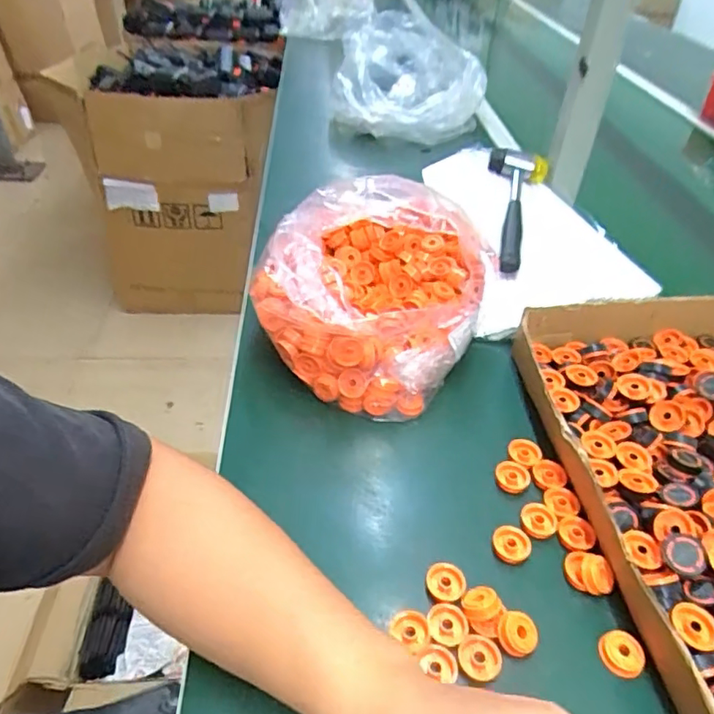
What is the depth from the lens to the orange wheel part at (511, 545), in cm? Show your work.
Edge pixels: (491, 545), (531, 545)
Actual size across the view: about 2.9 cm
Size in the image = 531 - 491 = 40 px
Focal length: about 550 px
Distance from the camera = focal length * actual size / size in the image = 550 * 2.9 / 40 = 39.9 cm
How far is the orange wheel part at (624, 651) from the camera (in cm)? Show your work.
Edge pixels: (621, 630), (621, 678)
Actual size across the view: about 3.0 cm
Size in the image = 678 - 630 = 48 px
Distance from the camera = focal length * actual size / size in the image = 550 * 3.0 / 48 = 34.4 cm
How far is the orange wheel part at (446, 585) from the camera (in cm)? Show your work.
Edge pixels: (425, 582), (466, 582)
Actual size across the view: about 2.9 cm
Size in the image = 466 - 425 = 41 px
Distance from the camera = focal length * actual size / size in the image = 550 * 2.9 / 41 = 38.9 cm
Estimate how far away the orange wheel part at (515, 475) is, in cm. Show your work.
Edge pixels: (494, 478), (531, 478)
Actual size across the view: about 2.9 cm
Size in the image = 531 - 494 = 37 px
Distance from the camera = focal length * actual size / size in the image = 550 * 2.9 / 37 = 43.1 cm
